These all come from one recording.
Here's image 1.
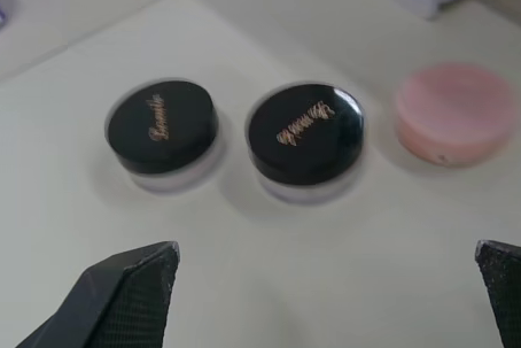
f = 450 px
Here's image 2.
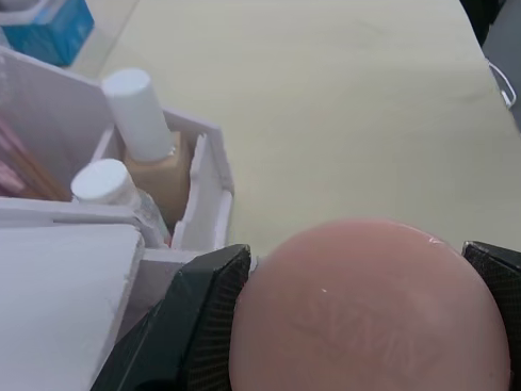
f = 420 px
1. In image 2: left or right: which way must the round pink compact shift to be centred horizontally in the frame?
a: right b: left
b
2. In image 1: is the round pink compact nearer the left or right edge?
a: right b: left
a
